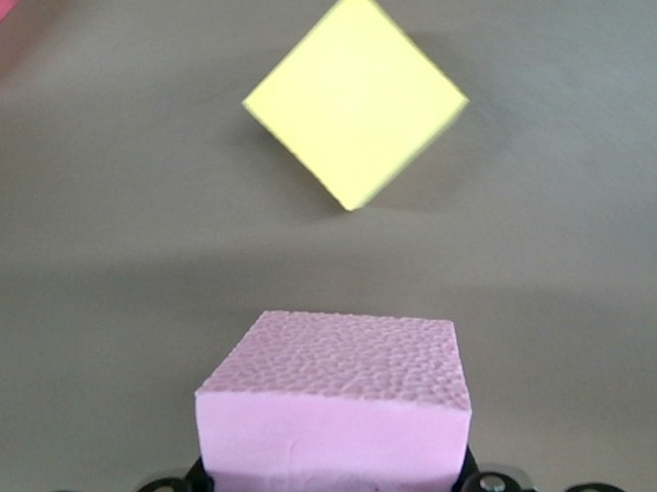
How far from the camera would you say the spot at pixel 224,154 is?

Roughly 276 millimeters

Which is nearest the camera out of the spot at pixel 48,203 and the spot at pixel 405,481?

The spot at pixel 405,481

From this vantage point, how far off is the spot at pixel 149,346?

Roughly 290 millimeters

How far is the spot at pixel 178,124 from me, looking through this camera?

Roughly 278 millimeters

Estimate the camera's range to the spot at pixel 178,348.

Roughly 288 millimeters

